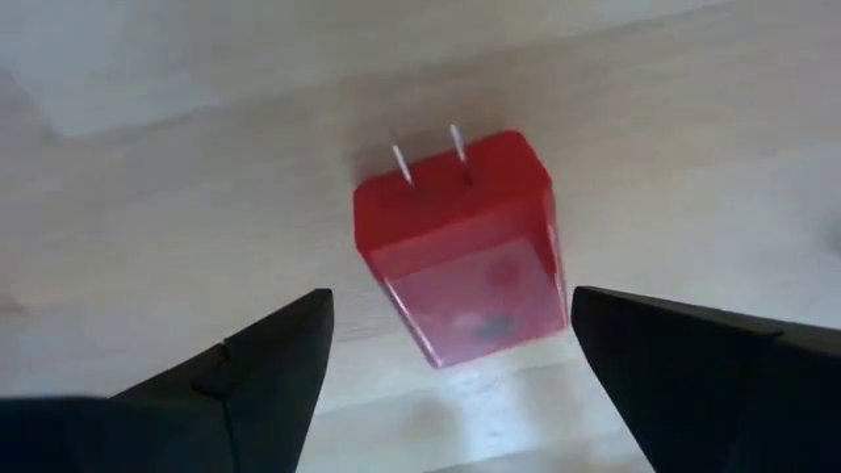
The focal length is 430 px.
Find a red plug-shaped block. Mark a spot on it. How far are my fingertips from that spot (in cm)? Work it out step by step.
Where the fingertips would meet: at (461, 308), depth: about 10.9 cm
Red plug-shaped block: at (454, 217), depth: about 9.5 cm
Forward = object depth - fingertip depth = 9.5 - 10.9 = -1.4 cm
Right of the fingertips: about -0.3 cm
Down from the fingertips: about -2.2 cm
Straight-line distance = sqrt(forward^2 + right^2 + down^2) = sqrt((-1.4)^2 + (-0.3)^2 + (-2.2)^2) = 2.6 cm
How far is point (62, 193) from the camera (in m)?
0.10
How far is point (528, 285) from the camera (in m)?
0.11
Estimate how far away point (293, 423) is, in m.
0.08
